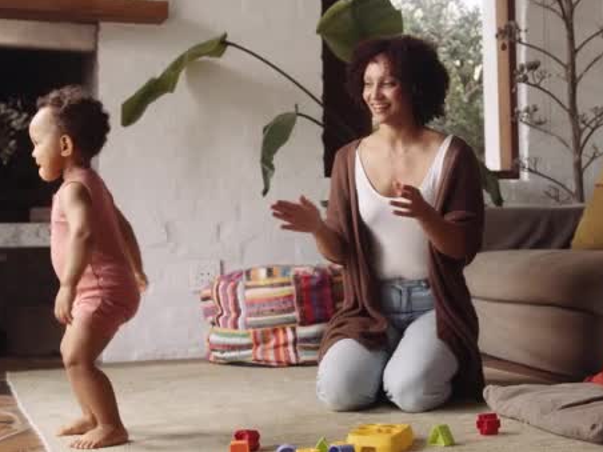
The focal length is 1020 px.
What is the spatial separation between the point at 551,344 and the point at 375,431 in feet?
3.93

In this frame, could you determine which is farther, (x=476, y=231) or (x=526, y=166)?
(x=526, y=166)

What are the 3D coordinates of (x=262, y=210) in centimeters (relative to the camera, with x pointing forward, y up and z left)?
(392, 6, 15)

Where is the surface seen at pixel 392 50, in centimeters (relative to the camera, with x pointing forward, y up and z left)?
(270, 47, -24)

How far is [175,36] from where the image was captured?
381 centimetres

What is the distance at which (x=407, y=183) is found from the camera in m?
2.71

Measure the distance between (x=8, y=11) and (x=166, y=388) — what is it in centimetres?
145

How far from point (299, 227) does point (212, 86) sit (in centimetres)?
150

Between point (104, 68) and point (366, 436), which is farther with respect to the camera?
point (104, 68)

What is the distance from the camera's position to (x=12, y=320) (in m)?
4.17

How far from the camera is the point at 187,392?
298cm

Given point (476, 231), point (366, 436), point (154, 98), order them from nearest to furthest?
1. point (366, 436)
2. point (476, 231)
3. point (154, 98)

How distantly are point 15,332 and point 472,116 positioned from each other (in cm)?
219

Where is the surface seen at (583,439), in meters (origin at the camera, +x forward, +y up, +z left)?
(2.14, -0.45, -0.60)

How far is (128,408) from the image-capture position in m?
2.74

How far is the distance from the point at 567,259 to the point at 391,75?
0.84 meters

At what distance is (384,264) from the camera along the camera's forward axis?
8.96 ft

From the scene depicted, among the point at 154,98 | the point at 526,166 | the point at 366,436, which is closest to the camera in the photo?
the point at 366,436

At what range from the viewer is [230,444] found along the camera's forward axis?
7.04 feet

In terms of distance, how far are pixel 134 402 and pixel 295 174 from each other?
1387mm

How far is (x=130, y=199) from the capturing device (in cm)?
375

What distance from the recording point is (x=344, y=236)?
9.01ft

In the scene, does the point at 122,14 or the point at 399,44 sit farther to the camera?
the point at 122,14
